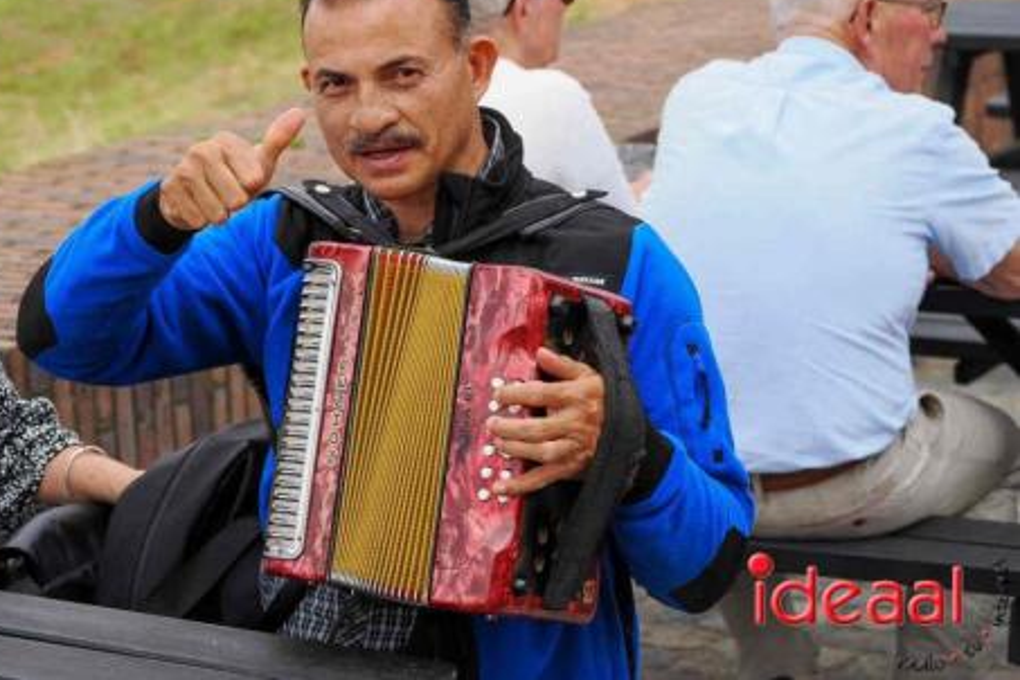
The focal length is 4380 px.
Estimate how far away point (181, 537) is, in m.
6.12
